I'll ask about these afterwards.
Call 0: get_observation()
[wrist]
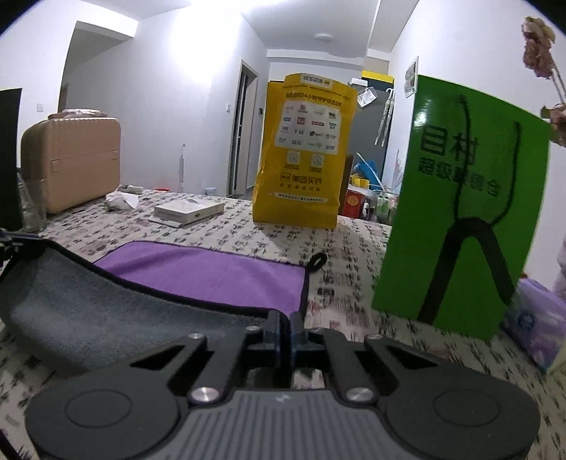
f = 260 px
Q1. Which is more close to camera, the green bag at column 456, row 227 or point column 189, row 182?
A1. The green bag at column 456, row 227, I think.

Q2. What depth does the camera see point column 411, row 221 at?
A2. Roughly 9.8 inches from the viewpoint.

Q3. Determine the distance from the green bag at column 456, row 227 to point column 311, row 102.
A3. ~13.1 inches

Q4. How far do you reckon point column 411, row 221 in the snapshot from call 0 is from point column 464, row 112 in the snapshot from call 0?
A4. Looks like 5.2 inches.

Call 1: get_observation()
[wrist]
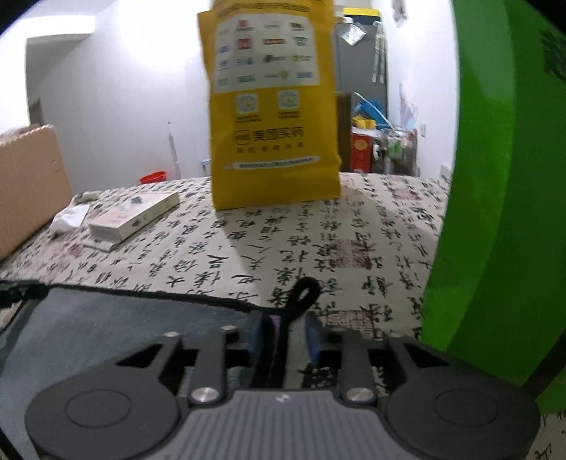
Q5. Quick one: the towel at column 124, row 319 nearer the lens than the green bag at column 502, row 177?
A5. No

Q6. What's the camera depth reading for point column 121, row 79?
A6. The camera is 78.7 inches from point column 121, row 79.

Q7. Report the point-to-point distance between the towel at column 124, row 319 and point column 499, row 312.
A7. 9.3 inches

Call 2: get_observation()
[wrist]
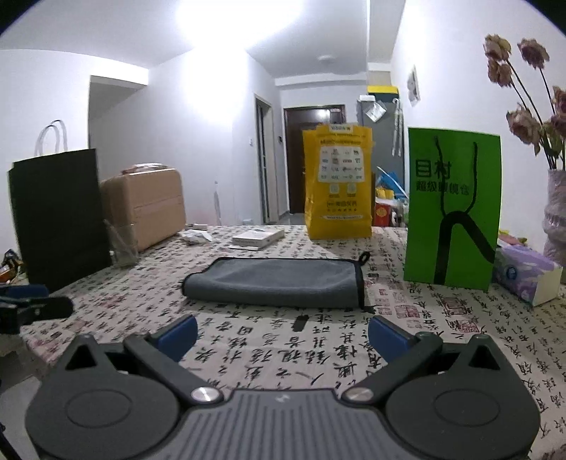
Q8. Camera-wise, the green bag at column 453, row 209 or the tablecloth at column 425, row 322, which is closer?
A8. Pretty sure it's the tablecloth.

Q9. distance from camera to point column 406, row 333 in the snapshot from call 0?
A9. I'd estimate 9.8 inches.

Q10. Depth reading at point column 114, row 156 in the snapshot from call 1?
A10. About 98.0 inches.

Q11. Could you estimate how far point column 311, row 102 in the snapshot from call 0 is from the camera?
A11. About 16.2 inches from the camera.

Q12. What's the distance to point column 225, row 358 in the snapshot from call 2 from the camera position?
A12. It's roughly 10.9 inches from the lens.

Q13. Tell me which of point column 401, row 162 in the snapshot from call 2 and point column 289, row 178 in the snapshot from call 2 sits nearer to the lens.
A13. Point column 401, row 162 in the snapshot from call 2 is closer to the camera.

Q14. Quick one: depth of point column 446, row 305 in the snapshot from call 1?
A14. The camera is 4.4 inches from point column 446, row 305 in the snapshot from call 1.

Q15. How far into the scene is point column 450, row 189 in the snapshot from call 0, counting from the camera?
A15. 8.6 inches, roughly.

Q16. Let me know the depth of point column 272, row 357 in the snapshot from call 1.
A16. The depth is 5.9 inches.

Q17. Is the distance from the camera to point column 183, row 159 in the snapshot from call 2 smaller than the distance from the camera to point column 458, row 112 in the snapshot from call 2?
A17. No

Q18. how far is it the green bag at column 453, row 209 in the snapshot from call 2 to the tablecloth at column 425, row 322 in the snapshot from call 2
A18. Roughly 7.6 inches.

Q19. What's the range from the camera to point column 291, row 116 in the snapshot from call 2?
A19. Maybe 176.5 inches.

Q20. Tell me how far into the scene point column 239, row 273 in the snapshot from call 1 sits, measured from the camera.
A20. Around 9.1 inches.

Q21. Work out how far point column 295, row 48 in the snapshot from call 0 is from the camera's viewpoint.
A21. 132.5 inches.

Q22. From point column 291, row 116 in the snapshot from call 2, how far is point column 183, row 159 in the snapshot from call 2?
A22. 98.6 inches

